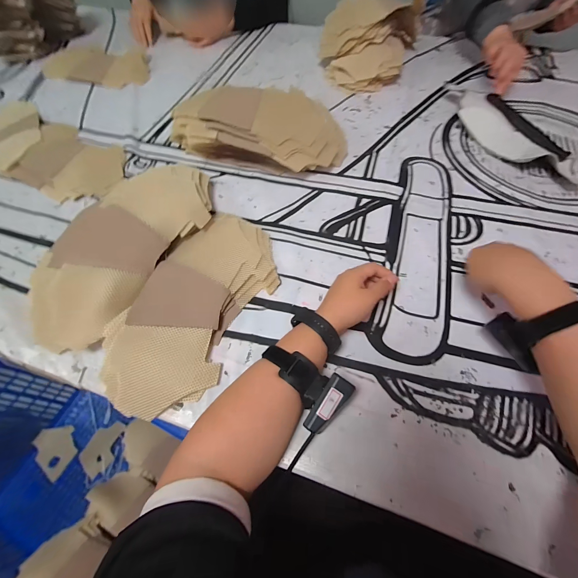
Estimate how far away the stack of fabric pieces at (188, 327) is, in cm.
41.6
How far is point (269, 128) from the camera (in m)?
0.502
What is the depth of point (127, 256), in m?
0.418
